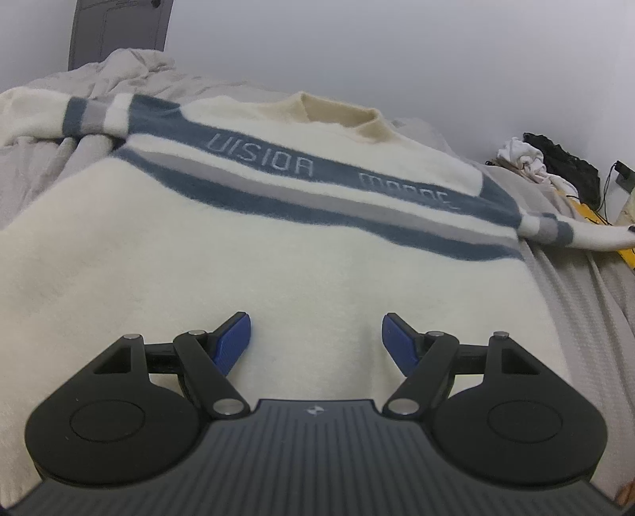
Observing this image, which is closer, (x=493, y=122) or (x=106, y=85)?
(x=106, y=85)

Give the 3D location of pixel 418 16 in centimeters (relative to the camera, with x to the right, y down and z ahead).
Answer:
(36.9, -90.2, 79.3)

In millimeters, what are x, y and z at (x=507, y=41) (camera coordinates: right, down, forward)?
(748, -854, 761)

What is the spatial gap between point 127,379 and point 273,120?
0.468 meters

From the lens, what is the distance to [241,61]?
986 mm

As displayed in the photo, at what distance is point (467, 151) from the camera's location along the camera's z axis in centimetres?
107.1

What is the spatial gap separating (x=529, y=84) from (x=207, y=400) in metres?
1.401

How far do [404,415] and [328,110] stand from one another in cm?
53.3

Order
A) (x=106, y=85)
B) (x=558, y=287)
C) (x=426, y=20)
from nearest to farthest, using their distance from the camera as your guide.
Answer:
(x=558, y=287)
(x=106, y=85)
(x=426, y=20)

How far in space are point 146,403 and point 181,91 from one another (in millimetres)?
638

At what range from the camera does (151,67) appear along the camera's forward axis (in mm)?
605

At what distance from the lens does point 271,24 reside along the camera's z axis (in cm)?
88.9

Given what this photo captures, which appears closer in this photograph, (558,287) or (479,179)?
(558,287)

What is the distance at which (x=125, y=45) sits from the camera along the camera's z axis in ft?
3.141

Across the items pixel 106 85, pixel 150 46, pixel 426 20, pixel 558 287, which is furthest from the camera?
pixel 150 46

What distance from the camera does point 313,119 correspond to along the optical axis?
49.8cm

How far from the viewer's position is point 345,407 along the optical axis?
62 millimetres

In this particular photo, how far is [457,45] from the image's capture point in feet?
2.726

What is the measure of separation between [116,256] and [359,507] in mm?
181

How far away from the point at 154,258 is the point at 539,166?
118.2 centimetres

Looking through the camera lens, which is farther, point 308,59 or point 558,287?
point 308,59

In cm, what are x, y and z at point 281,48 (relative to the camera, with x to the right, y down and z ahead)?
(-15.2, -81.1, 94.4)

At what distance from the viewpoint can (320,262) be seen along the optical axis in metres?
0.206
